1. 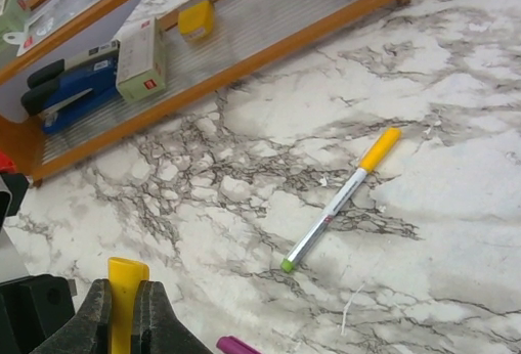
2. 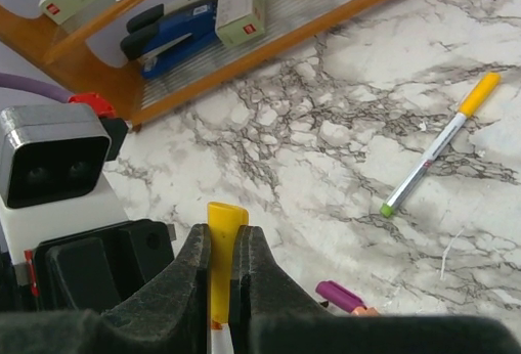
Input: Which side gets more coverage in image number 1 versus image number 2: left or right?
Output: right
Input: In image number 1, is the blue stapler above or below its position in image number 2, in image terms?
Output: below
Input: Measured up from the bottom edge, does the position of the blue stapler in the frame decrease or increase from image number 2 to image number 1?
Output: decrease
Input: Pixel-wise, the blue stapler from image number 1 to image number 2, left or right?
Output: right
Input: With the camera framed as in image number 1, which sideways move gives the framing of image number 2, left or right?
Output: left
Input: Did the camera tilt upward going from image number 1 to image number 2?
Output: no
